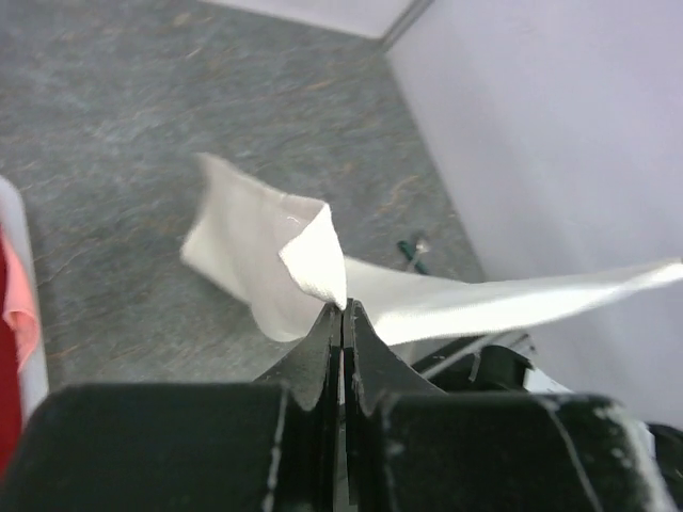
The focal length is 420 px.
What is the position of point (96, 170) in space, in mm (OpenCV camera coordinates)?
(-305, -107, 503)

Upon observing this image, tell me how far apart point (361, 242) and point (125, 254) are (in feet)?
1.209

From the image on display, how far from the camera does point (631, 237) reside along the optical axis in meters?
0.734

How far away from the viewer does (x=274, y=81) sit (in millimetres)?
738

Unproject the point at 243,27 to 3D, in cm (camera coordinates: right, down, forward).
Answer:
(-18.5, -41.3, 74.1)

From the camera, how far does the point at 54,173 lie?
47.5cm

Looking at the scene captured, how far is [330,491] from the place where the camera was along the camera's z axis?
74 millimetres

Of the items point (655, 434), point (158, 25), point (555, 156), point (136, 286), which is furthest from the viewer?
point (555, 156)

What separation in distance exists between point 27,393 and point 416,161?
2.545 ft

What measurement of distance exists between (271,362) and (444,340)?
347 mm

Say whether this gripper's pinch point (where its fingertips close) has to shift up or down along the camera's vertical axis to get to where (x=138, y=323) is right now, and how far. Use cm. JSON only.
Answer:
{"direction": "down", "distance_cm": 5.6}

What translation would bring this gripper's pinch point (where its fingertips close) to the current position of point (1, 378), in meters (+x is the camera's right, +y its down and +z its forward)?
(-0.258, 0.072, 0.161)

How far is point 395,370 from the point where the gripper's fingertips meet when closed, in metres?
0.063

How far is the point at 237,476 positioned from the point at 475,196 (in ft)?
3.154

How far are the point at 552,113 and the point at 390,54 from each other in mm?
436

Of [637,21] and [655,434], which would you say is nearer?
[655,434]

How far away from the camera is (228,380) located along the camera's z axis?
1.671 feet

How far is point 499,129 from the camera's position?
867mm

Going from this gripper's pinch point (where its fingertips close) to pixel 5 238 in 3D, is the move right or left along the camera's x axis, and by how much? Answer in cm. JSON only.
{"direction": "left", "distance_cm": 27.7}

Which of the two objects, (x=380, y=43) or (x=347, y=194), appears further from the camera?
(x=380, y=43)

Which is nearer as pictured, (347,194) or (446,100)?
(347,194)

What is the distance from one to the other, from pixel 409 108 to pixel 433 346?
552 mm

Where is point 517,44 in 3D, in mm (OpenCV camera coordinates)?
(333, -420, 813)

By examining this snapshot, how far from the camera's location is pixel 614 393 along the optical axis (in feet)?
2.666

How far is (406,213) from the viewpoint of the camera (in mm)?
821

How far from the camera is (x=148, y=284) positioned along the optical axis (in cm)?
49.3

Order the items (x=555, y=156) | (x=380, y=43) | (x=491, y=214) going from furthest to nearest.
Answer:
(x=380, y=43), (x=491, y=214), (x=555, y=156)
